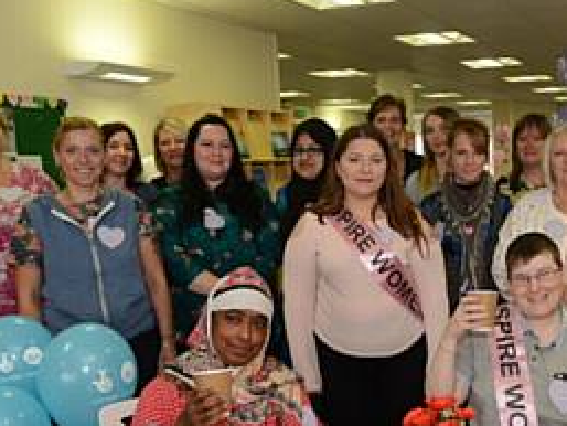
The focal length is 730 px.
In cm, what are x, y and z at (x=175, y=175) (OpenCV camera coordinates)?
(-48, -16, 370)

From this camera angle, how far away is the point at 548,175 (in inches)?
99.2

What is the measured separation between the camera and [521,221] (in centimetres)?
252

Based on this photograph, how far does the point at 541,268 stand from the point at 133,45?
3879 millimetres

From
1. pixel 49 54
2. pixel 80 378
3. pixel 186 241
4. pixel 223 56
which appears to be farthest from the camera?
pixel 223 56

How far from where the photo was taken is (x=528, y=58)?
26.7 feet

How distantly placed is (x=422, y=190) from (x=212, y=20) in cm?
271

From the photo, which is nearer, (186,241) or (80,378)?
(80,378)

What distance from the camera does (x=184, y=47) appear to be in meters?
5.58

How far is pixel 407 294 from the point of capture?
7.73 ft

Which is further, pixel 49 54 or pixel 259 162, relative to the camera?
pixel 259 162

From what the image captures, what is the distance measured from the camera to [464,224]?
3030mm

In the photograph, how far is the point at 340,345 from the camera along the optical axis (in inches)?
94.1

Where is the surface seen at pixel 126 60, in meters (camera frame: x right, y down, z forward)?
(-0.93, -0.93, 5.08)

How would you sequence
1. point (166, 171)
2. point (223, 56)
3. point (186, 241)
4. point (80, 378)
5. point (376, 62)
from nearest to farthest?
point (80, 378), point (186, 241), point (166, 171), point (223, 56), point (376, 62)

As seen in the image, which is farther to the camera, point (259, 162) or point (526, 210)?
point (259, 162)

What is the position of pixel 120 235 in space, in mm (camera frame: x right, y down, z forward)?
(-564, 93, 2831)

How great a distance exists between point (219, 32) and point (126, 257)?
345cm

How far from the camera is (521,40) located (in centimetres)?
699

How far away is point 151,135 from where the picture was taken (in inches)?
212

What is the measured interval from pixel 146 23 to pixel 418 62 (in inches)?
166

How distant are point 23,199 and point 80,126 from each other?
1.50 ft

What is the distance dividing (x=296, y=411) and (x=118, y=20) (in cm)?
372
